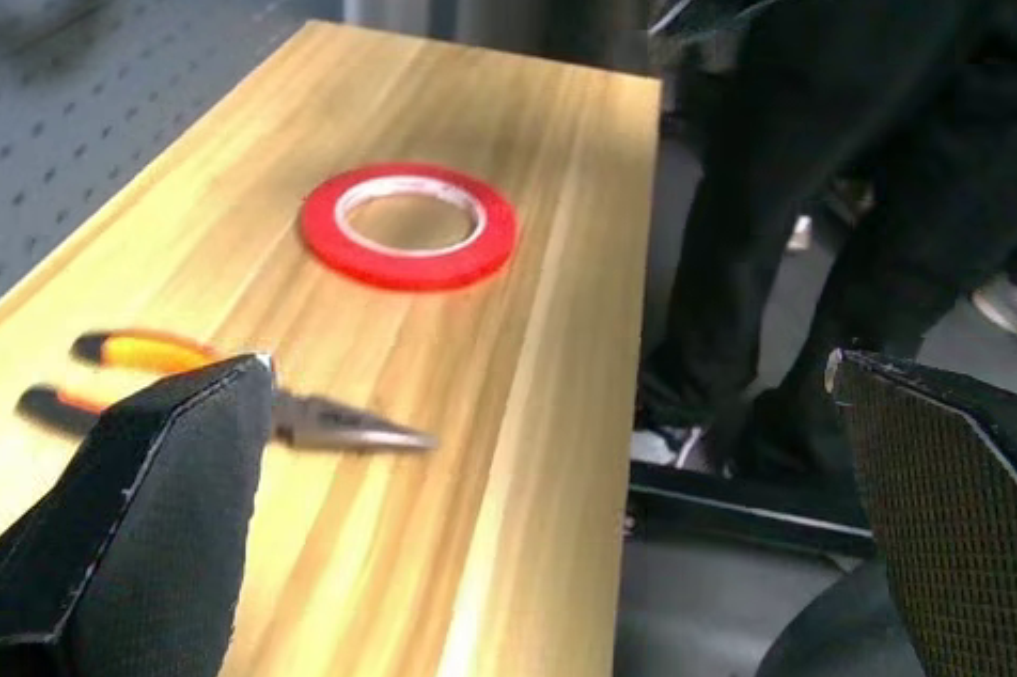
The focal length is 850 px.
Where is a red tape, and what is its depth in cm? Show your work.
Position in the image: (456, 265)
Opposite edges: (302, 226), (515, 226)
Size in pixels = 515 − 302 = 213 px
Real size ≈ 11.4 cm
Depth = focal length × real size ÷ size in pixels = 850 × 11.4 ÷ 213 = 45.5 cm
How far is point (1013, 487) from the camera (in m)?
0.069
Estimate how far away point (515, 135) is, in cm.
56.7
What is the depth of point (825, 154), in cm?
87.5
